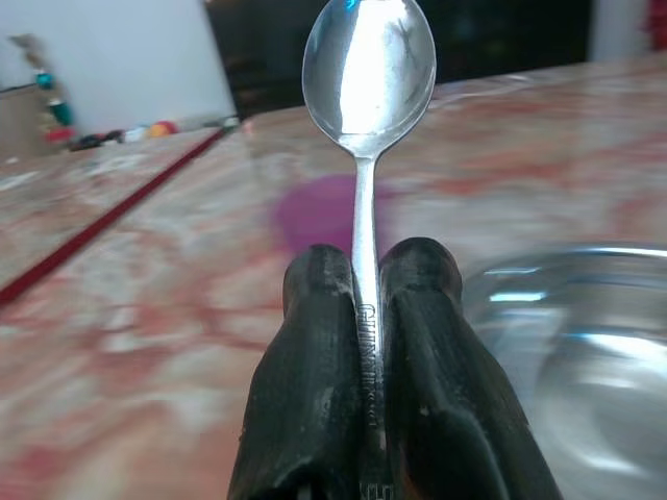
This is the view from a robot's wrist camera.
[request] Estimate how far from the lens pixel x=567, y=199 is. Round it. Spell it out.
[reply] Thirty-seven centimetres.
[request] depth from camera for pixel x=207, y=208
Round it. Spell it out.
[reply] Fifty-one centimetres.
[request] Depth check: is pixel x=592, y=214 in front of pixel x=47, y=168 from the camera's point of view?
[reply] Yes.
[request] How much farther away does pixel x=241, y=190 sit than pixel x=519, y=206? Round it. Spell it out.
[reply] Seventeen centimetres.
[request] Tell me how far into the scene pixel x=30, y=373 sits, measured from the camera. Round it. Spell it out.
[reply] Thirty centimetres.
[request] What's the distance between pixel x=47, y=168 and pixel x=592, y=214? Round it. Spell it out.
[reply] One hundred eight centimetres.
